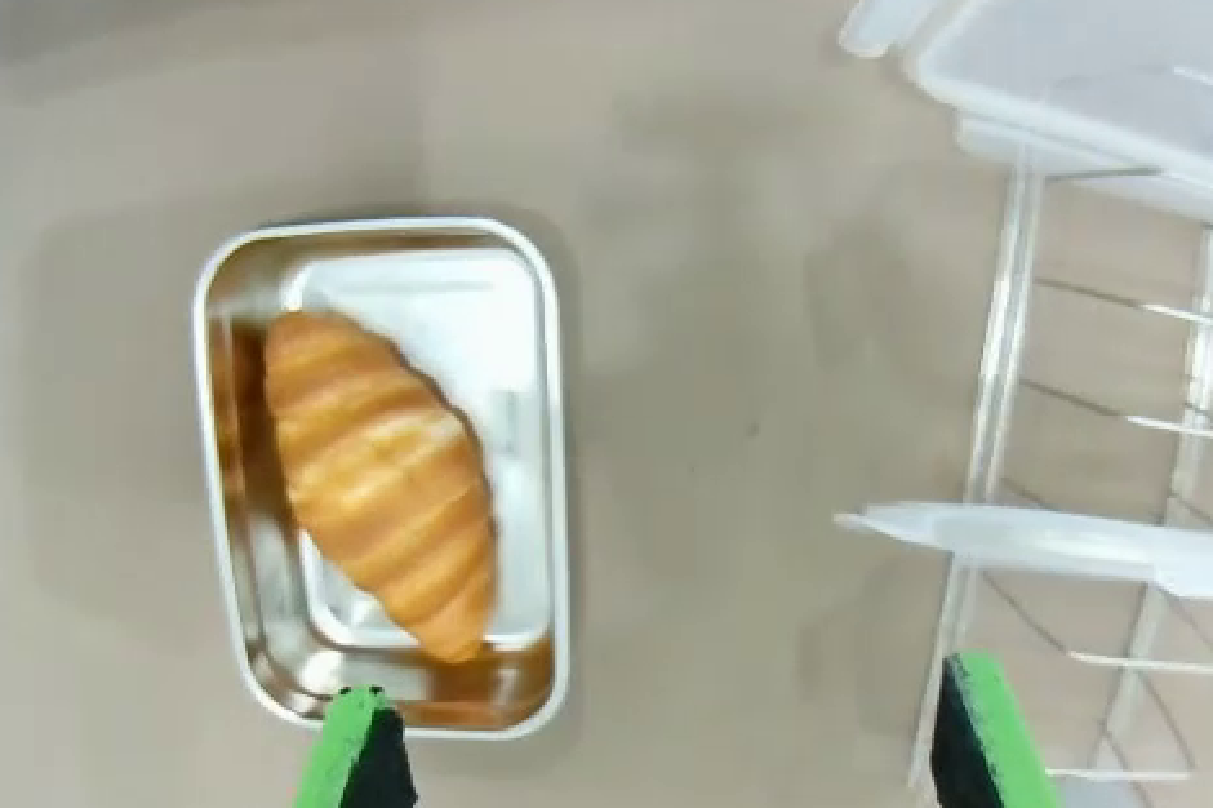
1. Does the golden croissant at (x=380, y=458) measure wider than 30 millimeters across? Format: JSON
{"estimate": true}
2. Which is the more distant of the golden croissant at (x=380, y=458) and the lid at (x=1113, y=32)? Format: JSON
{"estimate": "golden croissant"}
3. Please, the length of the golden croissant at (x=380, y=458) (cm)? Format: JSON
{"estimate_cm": 12.6}
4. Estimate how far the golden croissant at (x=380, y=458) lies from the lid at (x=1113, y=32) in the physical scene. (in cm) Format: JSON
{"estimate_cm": 27.0}
